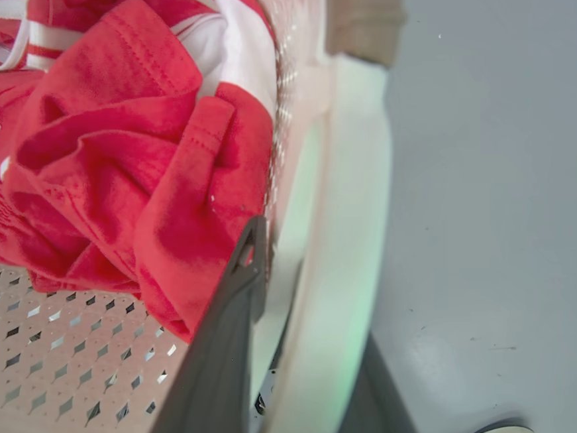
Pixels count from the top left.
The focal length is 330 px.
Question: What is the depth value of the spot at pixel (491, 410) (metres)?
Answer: 0.470 m, roughly.

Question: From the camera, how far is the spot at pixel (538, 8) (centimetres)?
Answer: That's 35.6 cm.

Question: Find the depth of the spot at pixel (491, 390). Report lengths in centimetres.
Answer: It's about 46.2 cm away.

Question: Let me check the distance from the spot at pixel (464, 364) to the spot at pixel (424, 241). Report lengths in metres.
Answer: ~0.191 m

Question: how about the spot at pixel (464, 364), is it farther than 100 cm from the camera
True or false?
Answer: false

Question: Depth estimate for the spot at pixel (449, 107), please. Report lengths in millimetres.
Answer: It's roughly 383 mm from the lens.

